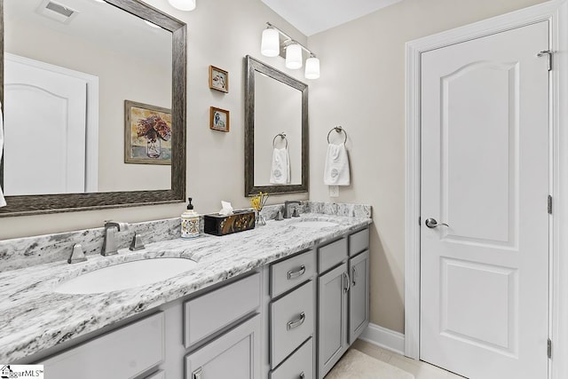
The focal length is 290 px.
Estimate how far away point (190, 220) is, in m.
1.460
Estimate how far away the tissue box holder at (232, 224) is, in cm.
158.0
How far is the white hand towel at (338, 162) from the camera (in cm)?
224.8
